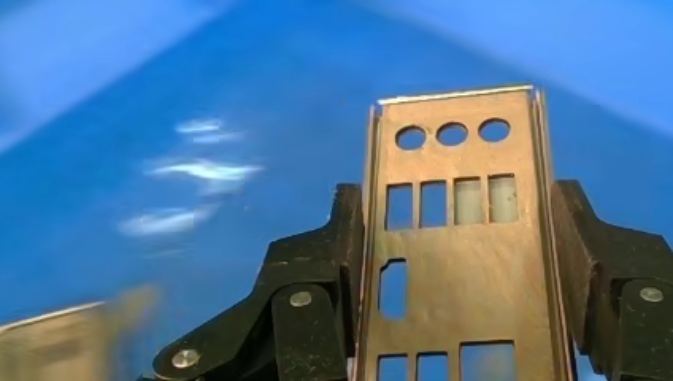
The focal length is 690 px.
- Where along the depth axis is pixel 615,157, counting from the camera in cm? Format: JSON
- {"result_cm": 30}
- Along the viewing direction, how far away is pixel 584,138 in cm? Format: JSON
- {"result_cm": 31}
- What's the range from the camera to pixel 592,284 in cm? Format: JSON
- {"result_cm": 13}
